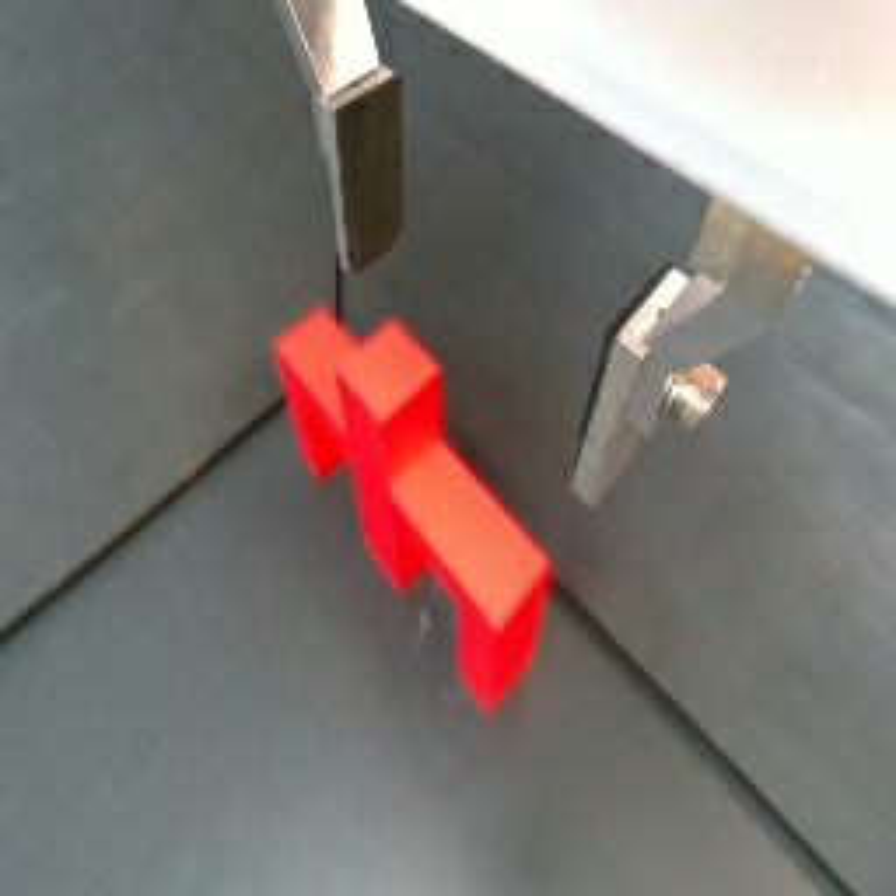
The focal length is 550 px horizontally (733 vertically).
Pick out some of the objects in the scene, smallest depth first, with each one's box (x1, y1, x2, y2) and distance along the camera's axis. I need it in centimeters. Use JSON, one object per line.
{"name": "red plastic block", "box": [392, 441, 550, 707], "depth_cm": 20.8}
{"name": "red plastic block", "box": [340, 322, 441, 588], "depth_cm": 21.1}
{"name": "red plastic block", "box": [273, 308, 357, 480], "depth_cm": 26.8}

